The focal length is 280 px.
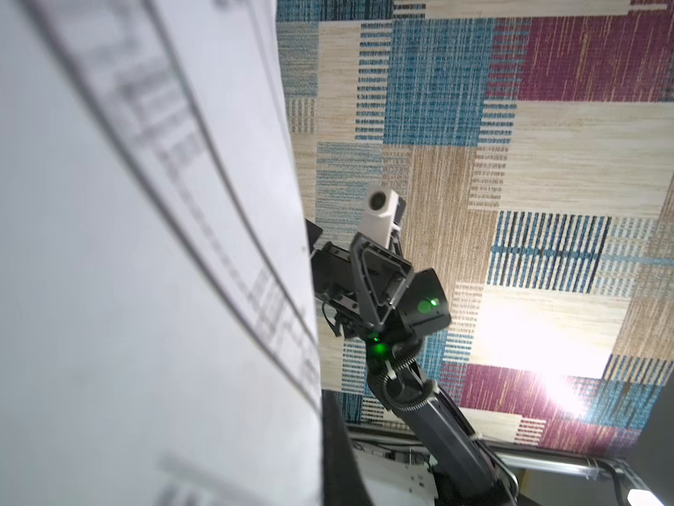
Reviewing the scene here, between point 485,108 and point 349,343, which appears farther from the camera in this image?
point 349,343

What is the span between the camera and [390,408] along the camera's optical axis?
1.193 feet

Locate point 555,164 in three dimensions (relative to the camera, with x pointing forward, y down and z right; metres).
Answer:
(0.591, -0.171, 0.449)

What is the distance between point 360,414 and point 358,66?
0.82 m

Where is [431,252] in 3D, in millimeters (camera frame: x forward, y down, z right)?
(665, -2, 220)

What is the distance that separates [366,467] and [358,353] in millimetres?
279

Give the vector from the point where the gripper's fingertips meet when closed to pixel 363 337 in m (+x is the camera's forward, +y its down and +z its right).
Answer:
(0.273, 0.052, 0.037)

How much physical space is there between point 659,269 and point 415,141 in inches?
22.77

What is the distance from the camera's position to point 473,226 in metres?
0.64

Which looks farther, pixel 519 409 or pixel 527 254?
pixel 519 409

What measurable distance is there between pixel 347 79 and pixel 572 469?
40.32 inches

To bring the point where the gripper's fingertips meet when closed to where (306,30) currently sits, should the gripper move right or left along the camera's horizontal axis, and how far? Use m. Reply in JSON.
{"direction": "left", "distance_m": 0.058}

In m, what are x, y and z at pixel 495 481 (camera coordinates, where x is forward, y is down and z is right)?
(0.398, 0.289, 0.214)

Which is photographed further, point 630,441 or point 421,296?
point 630,441

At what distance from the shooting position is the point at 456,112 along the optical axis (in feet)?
1.92

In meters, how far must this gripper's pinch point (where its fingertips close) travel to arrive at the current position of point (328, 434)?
0.02

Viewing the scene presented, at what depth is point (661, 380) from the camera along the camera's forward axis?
68.8cm

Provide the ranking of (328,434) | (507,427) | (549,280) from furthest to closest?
1. (507,427)
2. (549,280)
3. (328,434)

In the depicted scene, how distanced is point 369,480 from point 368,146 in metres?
0.58

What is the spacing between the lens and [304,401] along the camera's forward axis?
0.07m

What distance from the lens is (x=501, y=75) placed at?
0.56m

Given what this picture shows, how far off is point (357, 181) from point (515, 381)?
2.008ft

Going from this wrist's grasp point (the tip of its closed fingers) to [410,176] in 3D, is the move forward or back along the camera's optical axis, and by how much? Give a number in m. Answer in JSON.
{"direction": "forward", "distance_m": 0.532}

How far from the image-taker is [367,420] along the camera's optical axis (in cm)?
81.5

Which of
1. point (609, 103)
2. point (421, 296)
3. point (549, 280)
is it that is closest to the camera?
point (421, 296)

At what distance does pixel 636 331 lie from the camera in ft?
2.18

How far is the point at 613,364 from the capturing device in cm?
68.9
